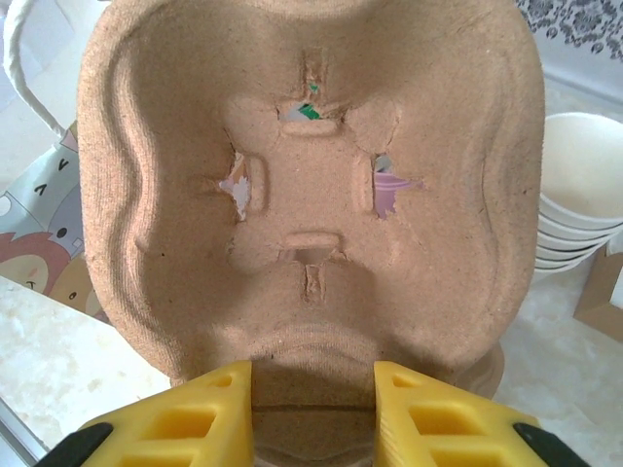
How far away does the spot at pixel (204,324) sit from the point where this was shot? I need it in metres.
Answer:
0.095 metres
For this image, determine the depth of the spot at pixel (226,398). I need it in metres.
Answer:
0.073 metres
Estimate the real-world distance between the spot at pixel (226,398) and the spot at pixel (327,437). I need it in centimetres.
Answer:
2.9 centimetres
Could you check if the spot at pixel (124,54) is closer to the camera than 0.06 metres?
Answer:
No
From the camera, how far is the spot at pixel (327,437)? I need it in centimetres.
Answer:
8.7 centimetres
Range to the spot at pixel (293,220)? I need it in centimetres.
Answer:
11.2 centimetres
